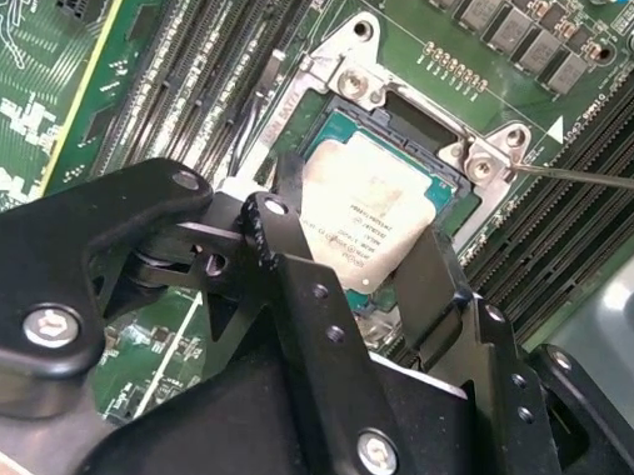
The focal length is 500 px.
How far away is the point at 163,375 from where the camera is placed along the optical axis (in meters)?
0.20

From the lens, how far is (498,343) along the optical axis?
10.6 cm

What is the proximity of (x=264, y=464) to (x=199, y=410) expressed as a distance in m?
0.01

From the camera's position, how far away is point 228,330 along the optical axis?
10.2cm

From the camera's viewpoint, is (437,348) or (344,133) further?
(344,133)

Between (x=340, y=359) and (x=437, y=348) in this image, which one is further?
(x=437, y=348)

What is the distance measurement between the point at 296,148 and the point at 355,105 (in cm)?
2.2

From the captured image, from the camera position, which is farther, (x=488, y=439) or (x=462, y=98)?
(x=462, y=98)

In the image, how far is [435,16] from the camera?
136mm

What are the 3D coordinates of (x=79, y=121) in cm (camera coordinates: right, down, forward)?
(-5.8, -2.8, 12.2)

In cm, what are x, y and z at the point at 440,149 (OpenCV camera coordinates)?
(3.8, -2.7, 15.1)

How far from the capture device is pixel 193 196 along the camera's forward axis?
0.10m

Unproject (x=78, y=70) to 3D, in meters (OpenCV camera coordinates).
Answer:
(-0.069, -0.049, 0.144)

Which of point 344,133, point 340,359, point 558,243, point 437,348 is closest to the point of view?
point 340,359

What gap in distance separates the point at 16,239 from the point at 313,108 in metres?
0.10

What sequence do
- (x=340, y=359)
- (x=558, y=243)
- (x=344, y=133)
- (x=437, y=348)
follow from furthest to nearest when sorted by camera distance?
1. (x=558, y=243)
2. (x=344, y=133)
3. (x=437, y=348)
4. (x=340, y=359)

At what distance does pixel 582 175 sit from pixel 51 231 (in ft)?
0.47

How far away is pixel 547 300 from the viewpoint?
6.94 inches

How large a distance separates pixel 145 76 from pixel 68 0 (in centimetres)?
2.6

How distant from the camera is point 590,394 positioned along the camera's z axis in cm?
10.4

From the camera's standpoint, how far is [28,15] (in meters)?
0.14

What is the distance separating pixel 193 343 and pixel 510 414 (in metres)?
0.13

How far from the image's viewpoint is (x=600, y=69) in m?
0.14
